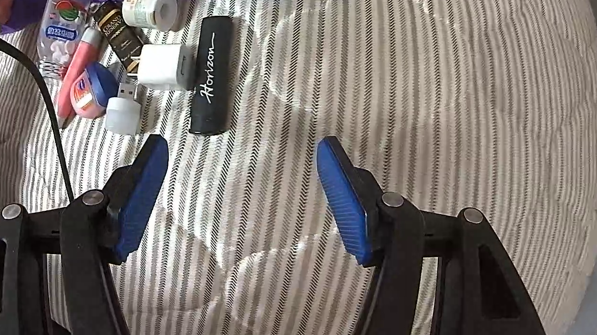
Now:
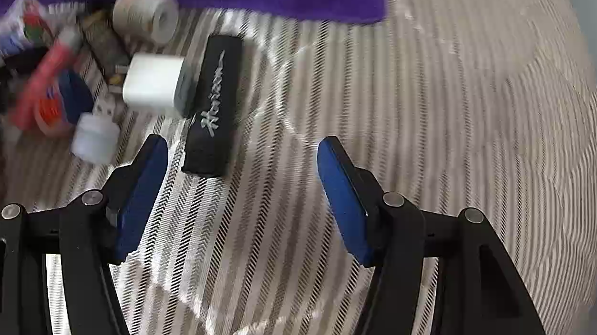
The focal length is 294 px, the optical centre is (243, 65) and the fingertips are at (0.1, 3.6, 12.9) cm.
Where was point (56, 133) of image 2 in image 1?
[91, 114]
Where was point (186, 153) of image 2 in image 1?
[192, 118]
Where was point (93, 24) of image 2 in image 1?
[109, 20]
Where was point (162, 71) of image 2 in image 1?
[166, 56]
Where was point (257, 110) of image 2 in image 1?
[246, 77]
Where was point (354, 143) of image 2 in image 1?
[329, 100]
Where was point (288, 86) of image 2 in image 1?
[271, 55]
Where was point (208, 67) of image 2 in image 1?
[203, 46]
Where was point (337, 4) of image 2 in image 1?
out of view
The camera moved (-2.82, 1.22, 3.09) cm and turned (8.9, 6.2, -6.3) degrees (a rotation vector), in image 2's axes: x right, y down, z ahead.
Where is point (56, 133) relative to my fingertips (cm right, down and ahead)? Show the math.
Same point in image 1: (91, 114)
Lens distortion: too large to triangulate
Estimated depth ≈ 14.3 cm
Right of the camera ≈ -10.8 cm
Down from the camera ≈ 3.9 cm
From the fingertips = (right, down, depth) − fingertips = (-10.8, 3.9, 14.3) − (0.1, 3.6, 12.9) = (-10.9, 0.3, 1.4) cm
Between the fingers? no
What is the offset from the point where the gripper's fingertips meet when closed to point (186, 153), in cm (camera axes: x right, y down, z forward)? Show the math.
Same point in image 1: (192, 118)
Lens distortion: small
Without the rotation = (192, 118) rotated by (-8.9, -6.2, 6.3) degrees = (147, 161)
Parallax in x = 147 − 186 = -39 px
Pixels from centre = 147 − 243 = -96 px
Depth = (focal length × move right − pixels from centre × move ahead) / parallax = (294 × (-2.82) − (-96) × 3.09) / (-39) = (-829.08 − (-296.64)) / (-39) = -532.44 / (-39) = 13.7 cm
Right of the camera = (x − centre x) × depth / focal length = (186 − 243) × 13.7 / 294 = -2.7 cm
Down from the camera = (y − centre y) × depth / focal length = (153 − 65) × 13.7 / 294 = 4.1 cm
From the fingertips = (right, down, depth) − fingertips = (-2.7, 4.1, 13.7) − (0.1, 3.6, 12.9) = (-2.8, 0.5, 0.8) cm
Between the fingers? maybe
